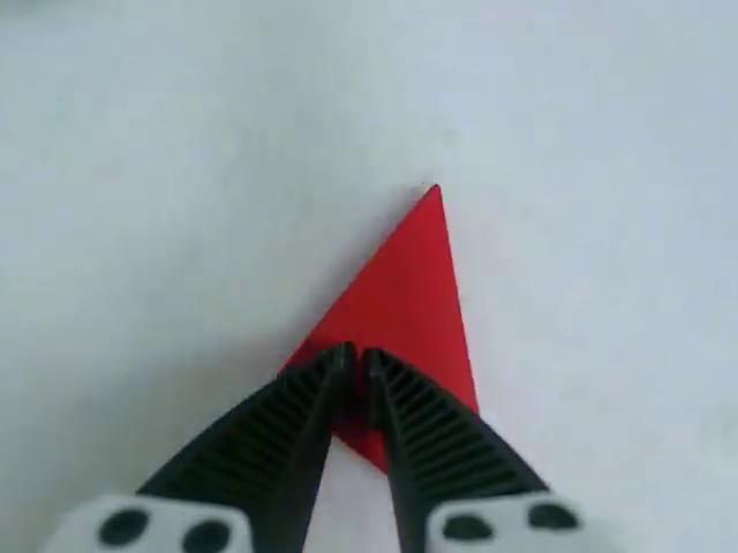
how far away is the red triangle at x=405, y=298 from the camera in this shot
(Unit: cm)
13.9
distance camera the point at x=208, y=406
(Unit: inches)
5.4
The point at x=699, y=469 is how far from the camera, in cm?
14.9
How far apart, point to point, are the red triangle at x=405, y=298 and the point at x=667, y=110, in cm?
10.7
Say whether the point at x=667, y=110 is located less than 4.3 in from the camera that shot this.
no
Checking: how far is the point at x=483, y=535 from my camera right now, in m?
0.074
